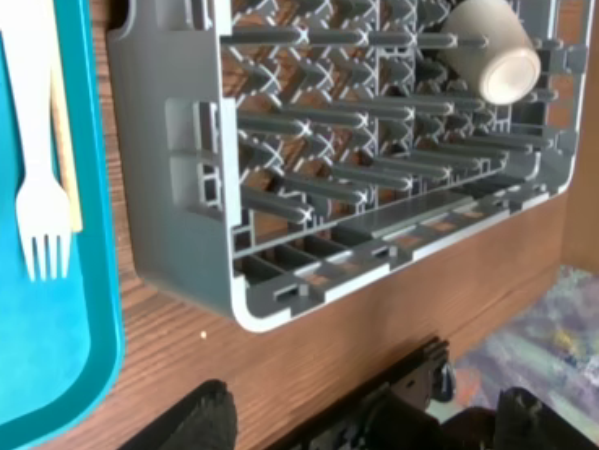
> Could you tell me the width of the cup near (500, 67)?
The cup near (500, 67): about 6.7cm.
> What's the z-distance of the cup near (500, 67) from the camera?
Its depth is about 45.2cm.
> What's the camera depth reading for the grey rack near (320, 156)?
Roughly 43.0cm.
